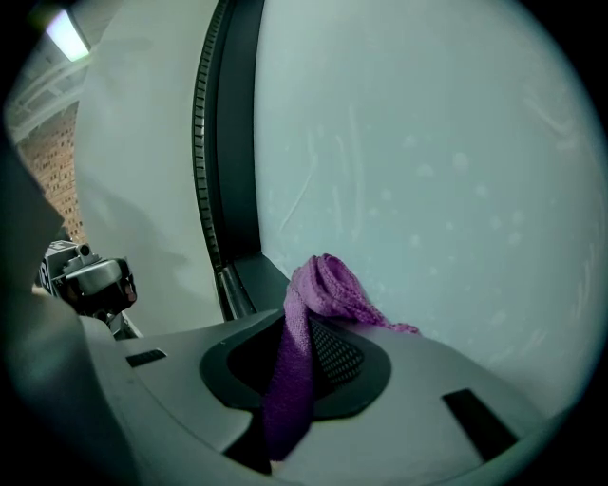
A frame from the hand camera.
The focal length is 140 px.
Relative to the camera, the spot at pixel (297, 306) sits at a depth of 104 mm.
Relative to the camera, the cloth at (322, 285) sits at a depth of 108 mm.
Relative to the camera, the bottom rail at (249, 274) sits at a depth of 192 mm.
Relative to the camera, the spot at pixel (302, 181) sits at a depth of 111 mm.
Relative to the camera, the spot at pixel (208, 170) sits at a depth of 179 mm.
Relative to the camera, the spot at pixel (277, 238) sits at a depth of 180 mm.
